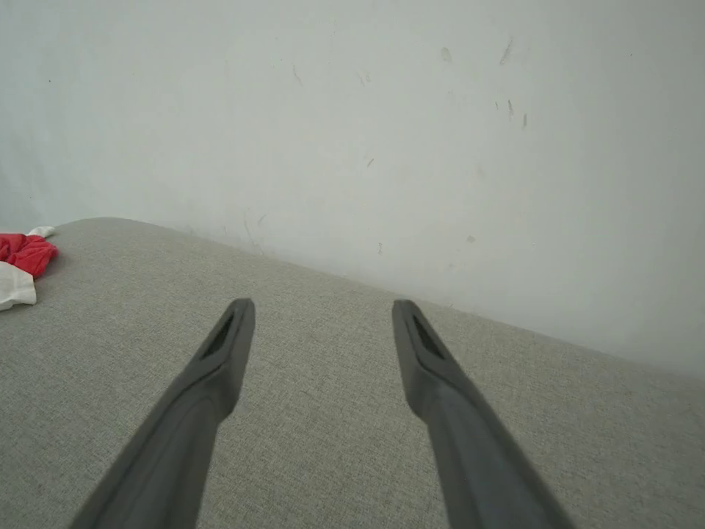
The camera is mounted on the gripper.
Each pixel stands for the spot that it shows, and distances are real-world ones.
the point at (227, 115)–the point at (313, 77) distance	6.8 inches
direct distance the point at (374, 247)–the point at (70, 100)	28.5 inches
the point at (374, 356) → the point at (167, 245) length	14.0 inches
